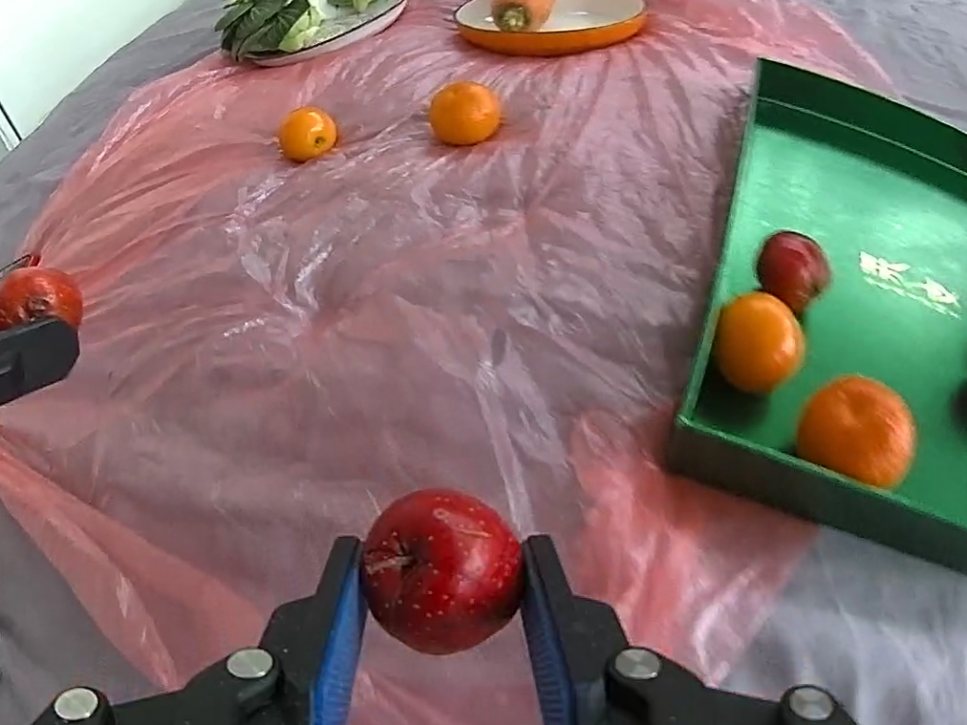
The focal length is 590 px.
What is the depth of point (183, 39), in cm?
58.8
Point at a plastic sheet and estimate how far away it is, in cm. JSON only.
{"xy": [360, 326], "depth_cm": 26.2}
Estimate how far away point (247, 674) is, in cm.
7.2
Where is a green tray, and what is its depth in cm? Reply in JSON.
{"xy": [928, 223], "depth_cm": 24.4}
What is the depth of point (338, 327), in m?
0.27
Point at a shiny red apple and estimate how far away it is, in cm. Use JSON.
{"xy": [440, 554], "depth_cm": 9.9}
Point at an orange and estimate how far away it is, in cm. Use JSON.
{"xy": [853, 425], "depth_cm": 16.3}
